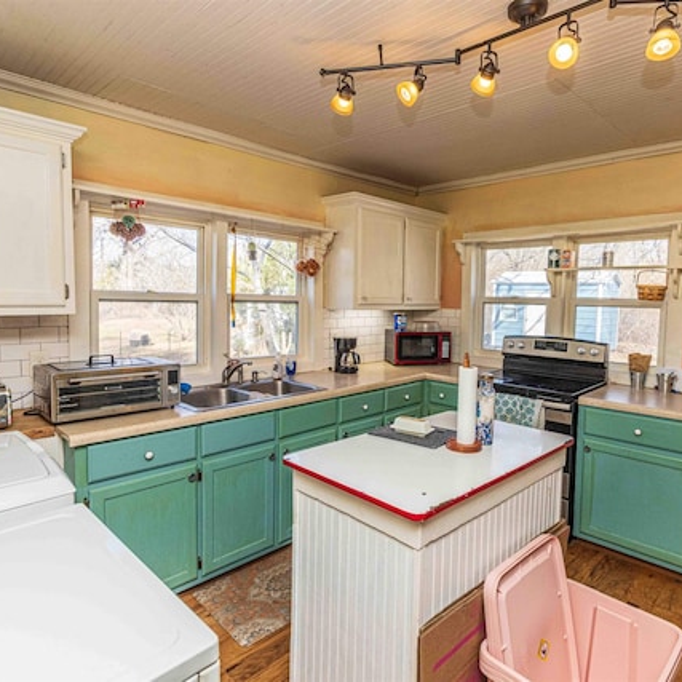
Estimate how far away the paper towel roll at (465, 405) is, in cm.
170.1
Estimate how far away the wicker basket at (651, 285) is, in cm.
309.3
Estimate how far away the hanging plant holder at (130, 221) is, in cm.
258.4
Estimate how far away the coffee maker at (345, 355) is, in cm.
360.5
